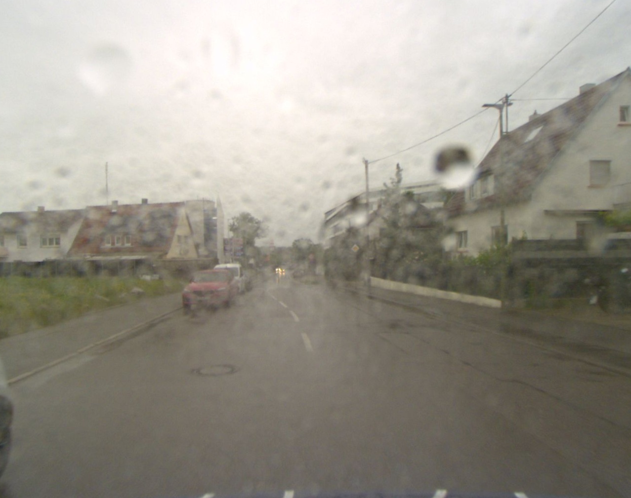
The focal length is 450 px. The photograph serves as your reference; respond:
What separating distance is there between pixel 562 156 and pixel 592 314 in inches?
437

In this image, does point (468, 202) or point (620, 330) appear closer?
point (620, 330)

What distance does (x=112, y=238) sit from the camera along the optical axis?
48028 mm

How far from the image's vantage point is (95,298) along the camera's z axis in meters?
16.1

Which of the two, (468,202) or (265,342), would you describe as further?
(468,202)

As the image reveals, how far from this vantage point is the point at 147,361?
26.4 feet

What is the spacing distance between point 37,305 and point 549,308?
1540 centimetres

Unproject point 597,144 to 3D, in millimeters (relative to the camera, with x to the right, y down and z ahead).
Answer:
(12159, -4486, 20600)

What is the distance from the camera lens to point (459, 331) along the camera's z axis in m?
10.5

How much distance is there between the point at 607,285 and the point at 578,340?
3390mm

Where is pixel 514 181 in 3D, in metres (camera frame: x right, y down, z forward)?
(9.33, -3.15, 22.14)

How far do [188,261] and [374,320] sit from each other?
110ft

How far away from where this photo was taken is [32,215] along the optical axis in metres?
51.9

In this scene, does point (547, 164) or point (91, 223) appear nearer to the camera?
point (547, 164)

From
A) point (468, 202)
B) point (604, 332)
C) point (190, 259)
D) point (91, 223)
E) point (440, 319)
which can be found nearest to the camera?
point (604, 332)

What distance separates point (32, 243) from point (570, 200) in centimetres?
5234

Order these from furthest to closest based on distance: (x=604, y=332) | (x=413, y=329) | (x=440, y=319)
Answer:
(x=440, y=319), (x=413, y=329), (x=604, y=332)

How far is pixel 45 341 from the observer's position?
9.90 metres

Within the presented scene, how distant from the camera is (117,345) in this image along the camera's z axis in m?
9.70

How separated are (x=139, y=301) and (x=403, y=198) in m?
30.2

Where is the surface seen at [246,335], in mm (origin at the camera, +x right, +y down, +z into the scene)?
(-1715, 2101, 10711)

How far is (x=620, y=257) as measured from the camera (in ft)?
45.9

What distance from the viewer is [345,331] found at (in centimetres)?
1070
